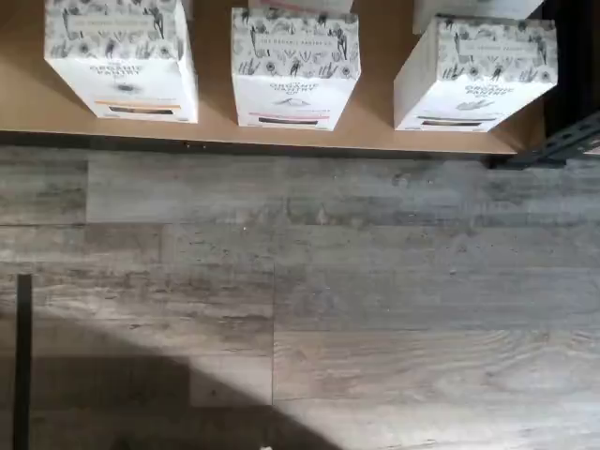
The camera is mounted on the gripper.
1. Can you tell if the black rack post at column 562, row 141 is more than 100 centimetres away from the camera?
no
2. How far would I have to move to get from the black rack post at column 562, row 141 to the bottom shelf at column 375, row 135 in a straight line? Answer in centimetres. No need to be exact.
22 centimetres
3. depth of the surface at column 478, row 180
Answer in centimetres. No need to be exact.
80 centimetres
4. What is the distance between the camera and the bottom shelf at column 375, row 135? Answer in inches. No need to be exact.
28 inches
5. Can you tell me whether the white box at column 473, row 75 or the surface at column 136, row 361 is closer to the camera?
the white box at column 473, row 75
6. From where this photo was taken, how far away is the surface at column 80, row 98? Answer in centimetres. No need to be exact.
69 centimetres
